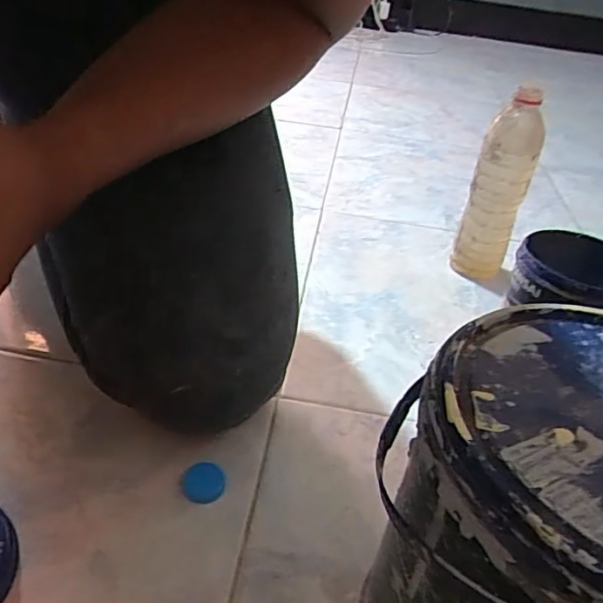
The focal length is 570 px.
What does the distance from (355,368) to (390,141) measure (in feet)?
2.227

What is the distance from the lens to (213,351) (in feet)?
1.192

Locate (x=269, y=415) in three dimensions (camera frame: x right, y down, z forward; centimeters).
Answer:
(-2.7, 9.6, 47.8)

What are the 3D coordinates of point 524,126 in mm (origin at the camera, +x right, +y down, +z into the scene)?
(236, -186, 603)

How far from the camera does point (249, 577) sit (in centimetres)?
35.9

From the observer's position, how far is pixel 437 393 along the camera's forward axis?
0.756ft

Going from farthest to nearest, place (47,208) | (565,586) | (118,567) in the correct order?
(118,567), (47,208), (565,586)

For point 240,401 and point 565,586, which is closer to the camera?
point 565,586

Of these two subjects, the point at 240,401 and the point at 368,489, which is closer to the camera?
the point at 240,401

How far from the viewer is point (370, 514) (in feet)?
1.316

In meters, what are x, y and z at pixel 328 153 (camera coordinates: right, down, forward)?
(0.050, -0.270, 1.039)

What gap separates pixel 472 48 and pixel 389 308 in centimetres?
125.8

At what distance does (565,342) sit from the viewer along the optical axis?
27.5cm

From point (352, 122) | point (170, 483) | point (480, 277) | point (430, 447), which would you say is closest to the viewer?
point (430, 447)

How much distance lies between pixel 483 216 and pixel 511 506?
20.47 inches

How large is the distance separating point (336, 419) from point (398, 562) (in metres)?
0.215

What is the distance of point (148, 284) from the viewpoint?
0.361m

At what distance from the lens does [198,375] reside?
0.363 metres

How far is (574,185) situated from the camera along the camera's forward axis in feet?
3.323

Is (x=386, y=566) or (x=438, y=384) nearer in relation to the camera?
(x=438, y=384)

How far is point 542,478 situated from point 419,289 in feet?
1.583

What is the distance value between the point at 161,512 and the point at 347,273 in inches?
14.74

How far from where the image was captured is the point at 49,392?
18.71 inches
